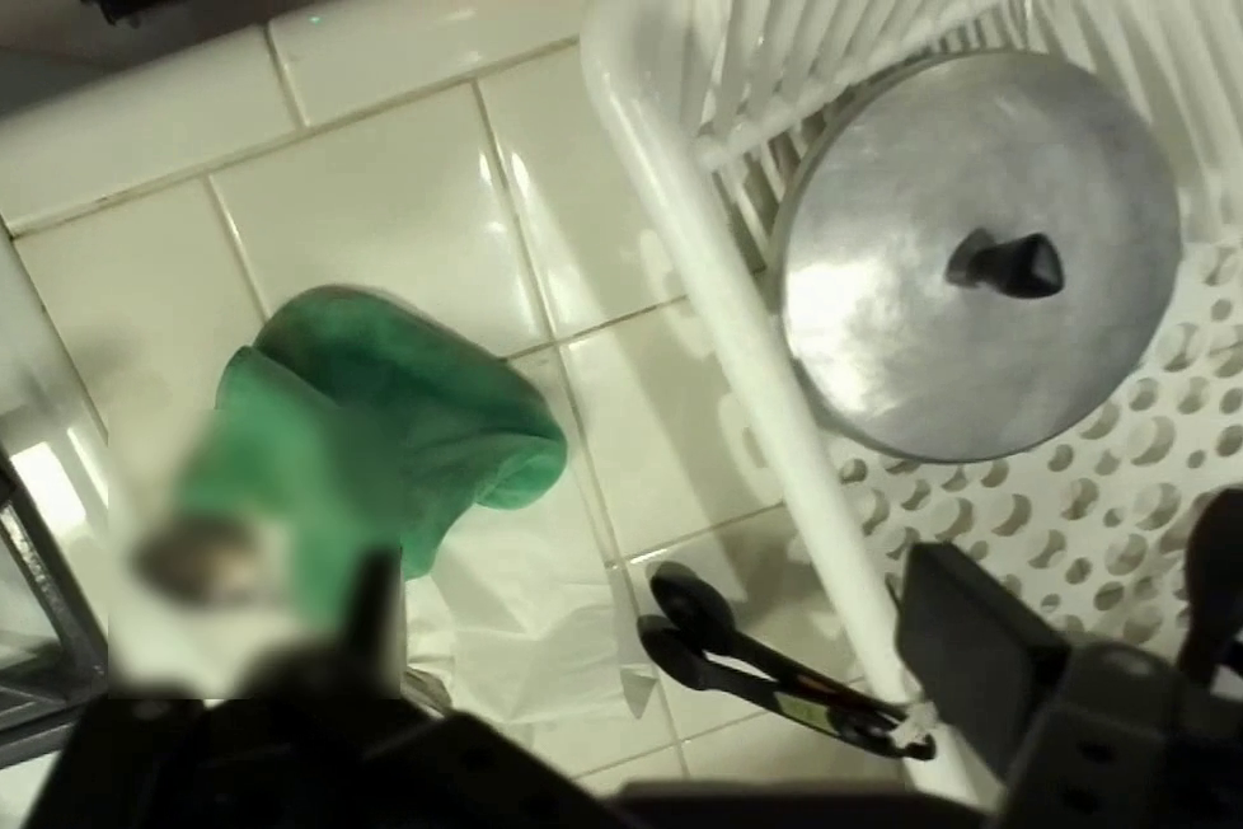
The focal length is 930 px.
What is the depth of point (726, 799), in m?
0.096
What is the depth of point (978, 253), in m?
0.348
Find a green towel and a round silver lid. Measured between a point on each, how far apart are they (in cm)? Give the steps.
Green towel: at (428, 408), depth ~ 40.4 cm
Round silver lid: at (988, 253), depth ~ 34.3 cm
Offset across the image ~ 21.6 cm
Depth offset = 40.4 - 34.3 = 6.1 cm
Straight-line distance = sqrt(offset across the image**2 + depth offset**2) = sqrt(21.6**2 + 6.1**2) = 22.4 cm
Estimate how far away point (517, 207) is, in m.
0.390
